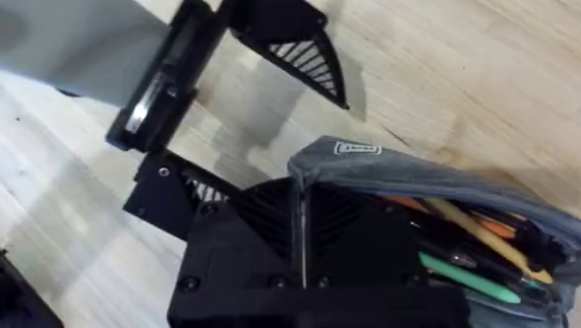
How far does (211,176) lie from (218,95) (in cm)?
14.4

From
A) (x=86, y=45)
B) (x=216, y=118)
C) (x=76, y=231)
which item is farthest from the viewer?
(x=76, y=231)

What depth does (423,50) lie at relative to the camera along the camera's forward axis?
0.323m

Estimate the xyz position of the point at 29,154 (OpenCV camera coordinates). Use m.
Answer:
(-0.311, -0.012, 0.433)

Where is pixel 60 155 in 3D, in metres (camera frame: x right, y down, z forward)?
(-0.267, -0.010, 0.421)

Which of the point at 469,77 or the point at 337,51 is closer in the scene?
the point at 469,77

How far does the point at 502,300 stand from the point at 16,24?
1.055 ft

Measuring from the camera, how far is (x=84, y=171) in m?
0.411

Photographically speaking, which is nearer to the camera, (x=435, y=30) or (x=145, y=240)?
(x=435, y=30)

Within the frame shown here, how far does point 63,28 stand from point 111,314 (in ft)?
1.109

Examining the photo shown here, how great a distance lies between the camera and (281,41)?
0.757ft

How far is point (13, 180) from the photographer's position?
438 mm

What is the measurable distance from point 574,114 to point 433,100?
111 mm

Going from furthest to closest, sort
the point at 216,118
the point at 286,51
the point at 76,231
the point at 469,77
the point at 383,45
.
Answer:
the point at 76,231 > the point at 216,118 > the point at 383,45 > the point at 469,77 > the point at 286,51

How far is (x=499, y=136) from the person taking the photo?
30.3 cm

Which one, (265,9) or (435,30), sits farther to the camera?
(435,30)

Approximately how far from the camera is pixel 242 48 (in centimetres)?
37.0

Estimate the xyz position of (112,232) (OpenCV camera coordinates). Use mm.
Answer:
(-194, 75, 397)

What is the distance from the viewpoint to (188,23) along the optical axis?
0.206 meters

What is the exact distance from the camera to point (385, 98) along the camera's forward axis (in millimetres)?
329

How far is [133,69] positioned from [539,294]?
306 mm

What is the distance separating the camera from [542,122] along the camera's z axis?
0.968ft

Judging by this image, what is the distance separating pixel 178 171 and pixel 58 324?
0.301m
